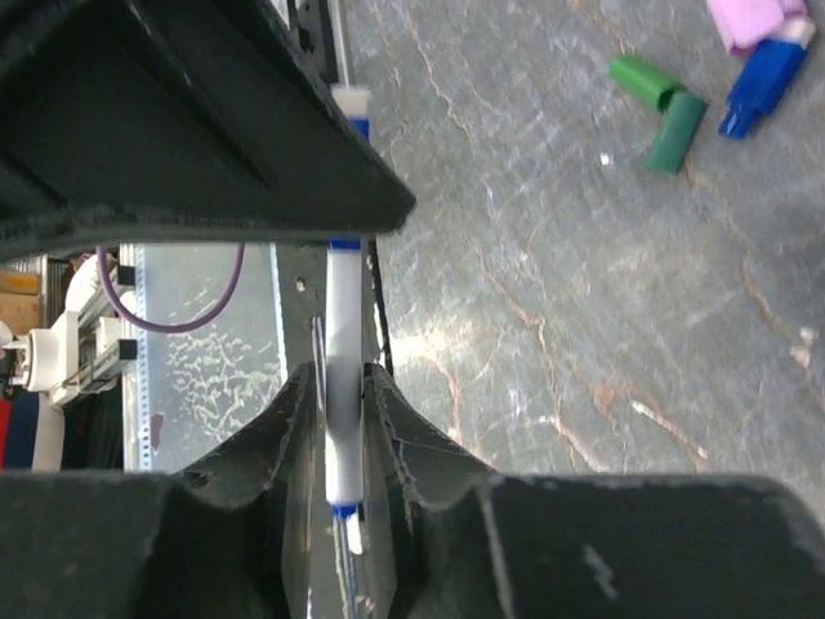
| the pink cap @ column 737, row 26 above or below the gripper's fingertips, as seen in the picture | above |
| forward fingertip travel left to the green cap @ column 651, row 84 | 13 cm |
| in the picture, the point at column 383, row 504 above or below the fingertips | below |
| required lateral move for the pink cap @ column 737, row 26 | right |
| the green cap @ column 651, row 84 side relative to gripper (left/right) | right |
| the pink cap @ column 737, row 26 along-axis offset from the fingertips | 12 cm |
